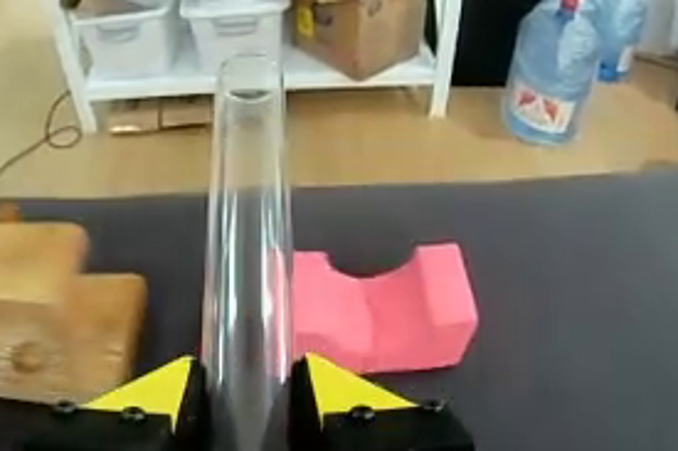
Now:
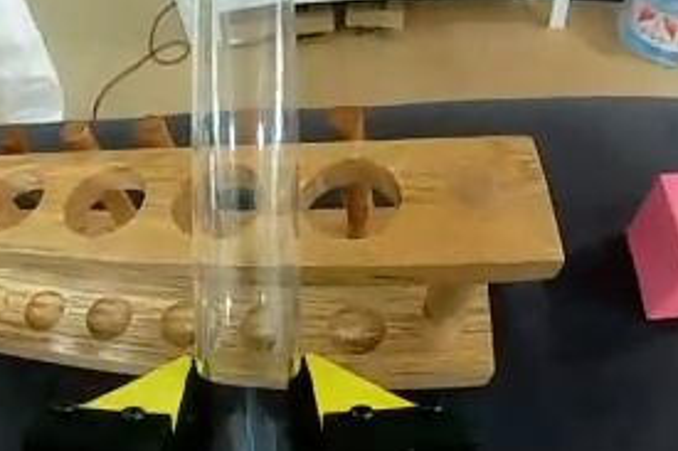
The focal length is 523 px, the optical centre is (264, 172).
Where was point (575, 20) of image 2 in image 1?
[456, 107]
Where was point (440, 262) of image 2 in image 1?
out of view
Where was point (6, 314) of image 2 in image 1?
out of view
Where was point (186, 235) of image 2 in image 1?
out of view
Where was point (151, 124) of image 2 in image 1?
out of view
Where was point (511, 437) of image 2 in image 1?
out of view
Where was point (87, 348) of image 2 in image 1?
out of view
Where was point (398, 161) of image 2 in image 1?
out of view
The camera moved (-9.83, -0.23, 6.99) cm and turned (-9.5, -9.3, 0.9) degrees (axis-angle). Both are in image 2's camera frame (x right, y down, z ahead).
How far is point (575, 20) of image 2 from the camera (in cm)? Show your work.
In image 1: (456, 107)
Lens distortion: too large to triangulate
Depth ≈ 137.9 cm
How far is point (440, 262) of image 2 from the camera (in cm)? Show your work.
In image 1: out of view, so can't triangulate
Depth ≈ 9.7 cm
